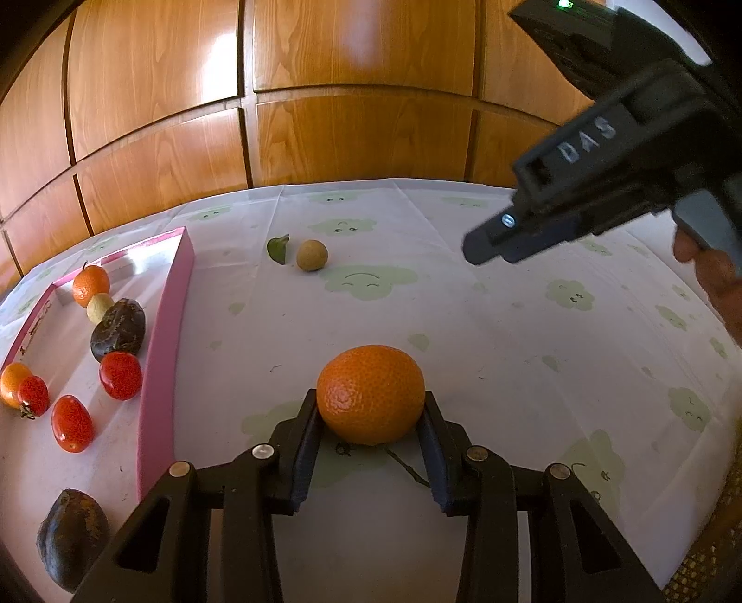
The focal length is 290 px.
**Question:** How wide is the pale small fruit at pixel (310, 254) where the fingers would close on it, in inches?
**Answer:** 0.9 in

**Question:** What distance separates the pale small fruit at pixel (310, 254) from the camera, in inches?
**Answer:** 8.1 in

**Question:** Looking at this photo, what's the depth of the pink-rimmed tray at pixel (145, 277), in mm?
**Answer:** 200 mm

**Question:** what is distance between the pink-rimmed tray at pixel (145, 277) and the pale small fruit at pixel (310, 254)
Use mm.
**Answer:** 161 mm

